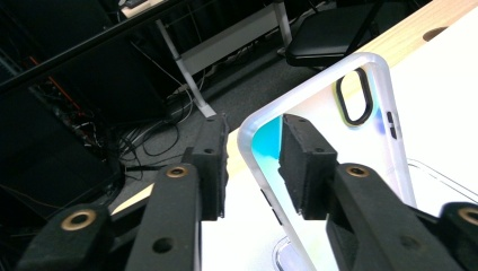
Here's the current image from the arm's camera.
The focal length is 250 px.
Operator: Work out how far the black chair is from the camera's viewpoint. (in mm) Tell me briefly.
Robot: Looking through the camera, the black chair is about 880 mm away.
